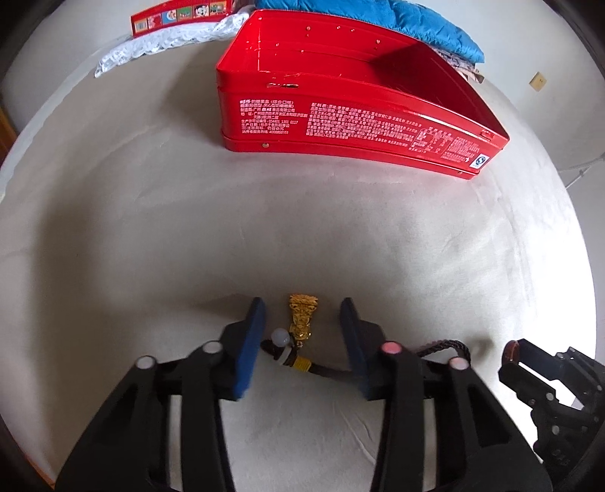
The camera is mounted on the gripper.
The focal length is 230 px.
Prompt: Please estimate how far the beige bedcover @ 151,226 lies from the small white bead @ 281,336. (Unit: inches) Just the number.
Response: 4.2

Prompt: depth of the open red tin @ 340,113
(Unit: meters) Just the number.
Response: 0.129

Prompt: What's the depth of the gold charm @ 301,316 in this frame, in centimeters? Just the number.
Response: 12.1

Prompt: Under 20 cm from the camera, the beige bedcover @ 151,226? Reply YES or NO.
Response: YES

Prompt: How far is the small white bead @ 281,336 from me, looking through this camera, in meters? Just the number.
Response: 0.113

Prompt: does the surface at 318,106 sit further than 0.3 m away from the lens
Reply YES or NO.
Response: NO

